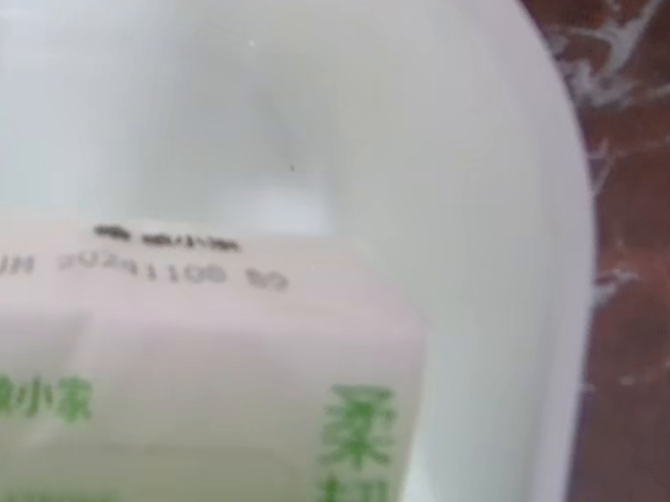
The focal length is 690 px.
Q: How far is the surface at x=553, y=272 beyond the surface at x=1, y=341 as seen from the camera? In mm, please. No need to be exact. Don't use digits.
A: Forty-one millimetres
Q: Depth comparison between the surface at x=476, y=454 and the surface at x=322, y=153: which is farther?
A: The surface at x=322, y=153
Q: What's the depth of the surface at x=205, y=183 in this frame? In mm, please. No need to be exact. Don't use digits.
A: One hundred forty-one millimetres
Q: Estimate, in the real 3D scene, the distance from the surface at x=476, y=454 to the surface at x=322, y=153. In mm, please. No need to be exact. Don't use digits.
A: Fifty-nine millimetres
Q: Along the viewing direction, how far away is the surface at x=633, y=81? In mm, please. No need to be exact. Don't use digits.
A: One hundred seventy-four millimetres
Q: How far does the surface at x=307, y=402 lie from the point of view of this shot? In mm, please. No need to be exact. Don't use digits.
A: Sixty-nine millimetres
